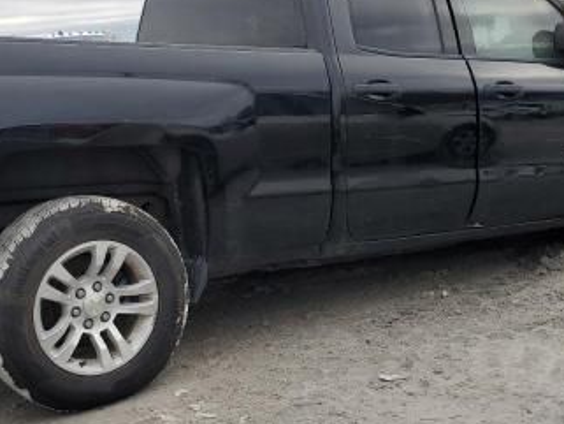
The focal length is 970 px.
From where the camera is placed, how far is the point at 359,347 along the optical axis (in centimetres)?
432

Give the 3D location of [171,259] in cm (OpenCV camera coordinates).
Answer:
(-42, 18, 371)

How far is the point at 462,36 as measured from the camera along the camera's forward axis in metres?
4.94

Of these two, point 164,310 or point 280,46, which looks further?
point 280,46

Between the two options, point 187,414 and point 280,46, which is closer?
point 187,414

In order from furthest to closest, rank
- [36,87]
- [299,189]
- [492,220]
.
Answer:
[492,220] → [299,189] → [36,87]

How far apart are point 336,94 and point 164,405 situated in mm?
1524

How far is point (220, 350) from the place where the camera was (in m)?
4.33

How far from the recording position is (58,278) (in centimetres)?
347

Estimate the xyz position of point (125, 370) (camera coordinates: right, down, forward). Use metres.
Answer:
(-0.59, 0.60, 3.63)

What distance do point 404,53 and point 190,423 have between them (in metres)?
2.08

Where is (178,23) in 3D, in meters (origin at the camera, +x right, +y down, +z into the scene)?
(-0.54, -0.98, 5.06)

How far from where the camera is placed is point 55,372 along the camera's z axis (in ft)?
11.3

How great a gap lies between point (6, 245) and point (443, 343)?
1982mm

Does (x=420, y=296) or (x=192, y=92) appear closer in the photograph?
(x=192, y=92)

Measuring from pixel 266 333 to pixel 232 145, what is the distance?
3.47ft

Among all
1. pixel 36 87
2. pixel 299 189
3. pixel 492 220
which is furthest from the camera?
pixel 492 220

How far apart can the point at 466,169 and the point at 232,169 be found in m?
1.36

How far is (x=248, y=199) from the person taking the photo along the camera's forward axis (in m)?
4.02

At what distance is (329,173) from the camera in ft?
13.9

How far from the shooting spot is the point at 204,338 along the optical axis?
4520 millimetres

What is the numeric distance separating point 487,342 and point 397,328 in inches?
17.0

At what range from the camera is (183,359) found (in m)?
4.22
